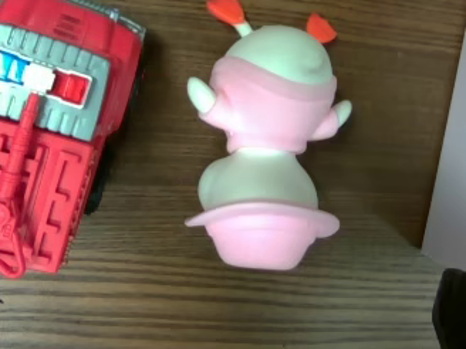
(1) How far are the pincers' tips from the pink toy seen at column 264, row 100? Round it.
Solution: 10 centimeters
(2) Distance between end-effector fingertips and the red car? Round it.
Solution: 8 centimeters
